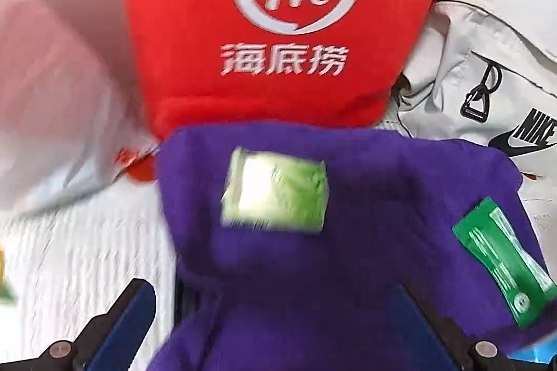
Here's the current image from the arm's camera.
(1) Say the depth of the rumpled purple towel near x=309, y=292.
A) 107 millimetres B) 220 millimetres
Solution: B)
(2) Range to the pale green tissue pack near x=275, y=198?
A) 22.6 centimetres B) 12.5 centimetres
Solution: A)
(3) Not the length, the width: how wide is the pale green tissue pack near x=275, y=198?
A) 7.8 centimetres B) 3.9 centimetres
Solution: A)
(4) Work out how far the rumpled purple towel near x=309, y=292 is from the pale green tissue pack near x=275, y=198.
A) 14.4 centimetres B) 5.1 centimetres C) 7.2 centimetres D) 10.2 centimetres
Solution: C)
